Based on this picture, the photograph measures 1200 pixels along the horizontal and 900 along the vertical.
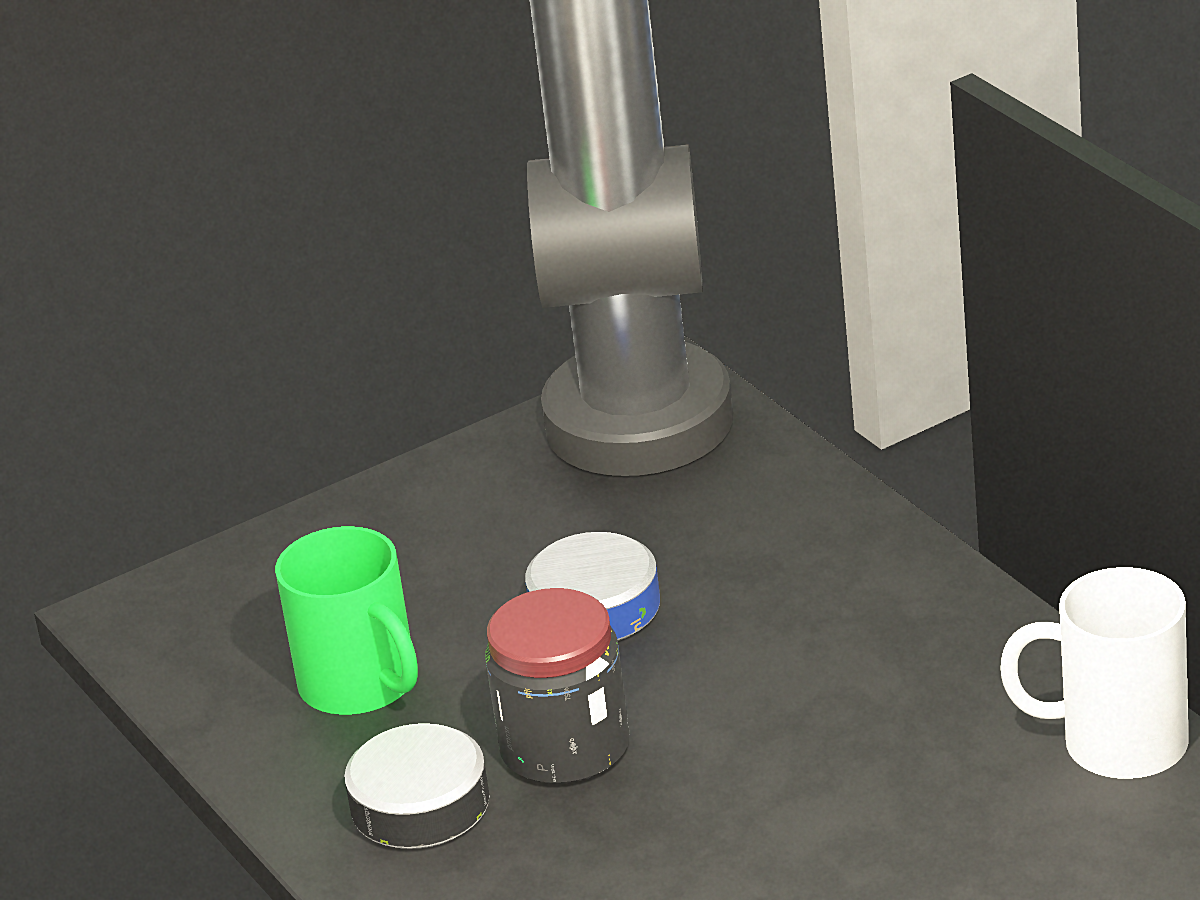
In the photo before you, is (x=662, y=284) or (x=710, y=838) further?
(x=662, y=284)

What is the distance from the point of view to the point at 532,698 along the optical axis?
225.6 centimetres

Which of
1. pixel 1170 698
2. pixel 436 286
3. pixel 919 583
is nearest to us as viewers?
pixel 1170 698

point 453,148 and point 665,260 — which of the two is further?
point 453,148

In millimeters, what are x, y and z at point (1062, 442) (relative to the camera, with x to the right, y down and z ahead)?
(347, -6, 2819)

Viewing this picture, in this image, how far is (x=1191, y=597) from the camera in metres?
2.743

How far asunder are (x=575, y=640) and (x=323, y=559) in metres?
0.221

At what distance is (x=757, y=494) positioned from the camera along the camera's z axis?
8.309 ft

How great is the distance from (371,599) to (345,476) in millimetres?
1783

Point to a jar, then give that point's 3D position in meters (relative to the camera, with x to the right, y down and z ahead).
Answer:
(556, 686), at (-0.026, 0.141, 2.250)

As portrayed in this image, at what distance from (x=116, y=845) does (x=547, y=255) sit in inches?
52.09

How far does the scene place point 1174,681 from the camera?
87.34 inches

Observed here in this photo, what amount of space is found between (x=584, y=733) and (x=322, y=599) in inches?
7.44

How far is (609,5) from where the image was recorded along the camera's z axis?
240.7cm

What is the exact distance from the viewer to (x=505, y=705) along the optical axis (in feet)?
7.458

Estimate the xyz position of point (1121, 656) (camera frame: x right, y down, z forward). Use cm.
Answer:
(30.4, 12.0, 219.4)

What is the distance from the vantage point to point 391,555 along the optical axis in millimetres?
2359

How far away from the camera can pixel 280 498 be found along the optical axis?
4.092m
